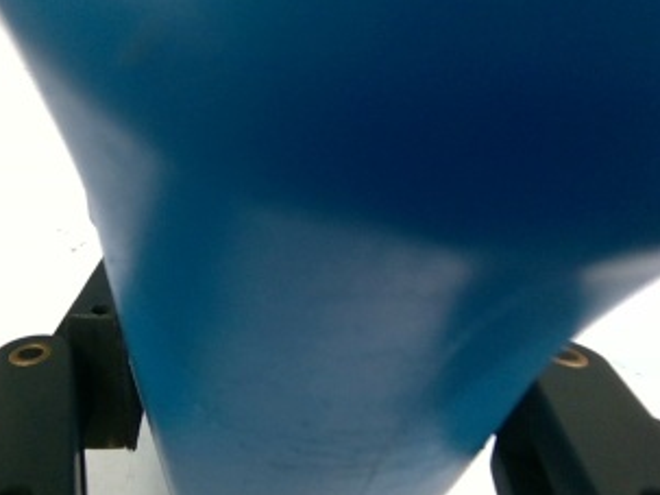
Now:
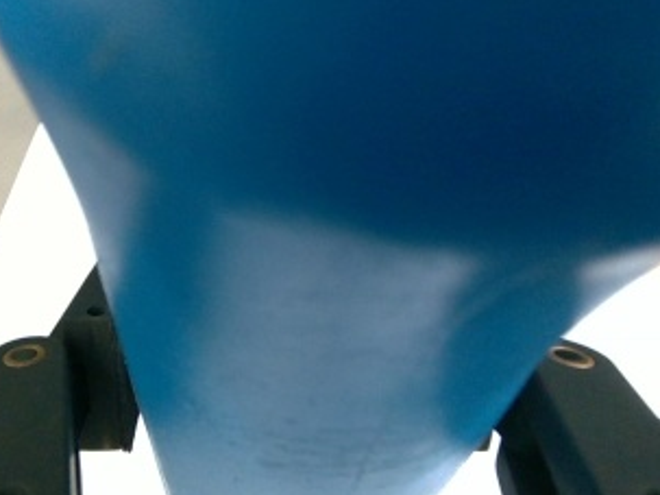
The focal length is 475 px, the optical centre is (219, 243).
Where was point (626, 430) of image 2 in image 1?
on the gripper
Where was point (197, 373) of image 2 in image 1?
moved
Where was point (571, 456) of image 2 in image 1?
on the gripper
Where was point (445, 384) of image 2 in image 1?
on the gripper
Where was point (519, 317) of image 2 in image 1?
on the gripper
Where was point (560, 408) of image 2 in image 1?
on the gripper
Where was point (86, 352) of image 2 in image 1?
on the gripper
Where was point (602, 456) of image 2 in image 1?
on the gripper
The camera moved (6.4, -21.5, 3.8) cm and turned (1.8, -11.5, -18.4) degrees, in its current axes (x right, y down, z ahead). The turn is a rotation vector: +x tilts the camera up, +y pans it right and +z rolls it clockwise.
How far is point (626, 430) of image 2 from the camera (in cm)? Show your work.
Match in image 1: it moves with the camera, so can't triangulate
Depth ≈ 6.1 cm
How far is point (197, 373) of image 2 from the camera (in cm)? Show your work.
Match in image 1: it moved, so can't triangulate
Depth ≈ 6.3 cm
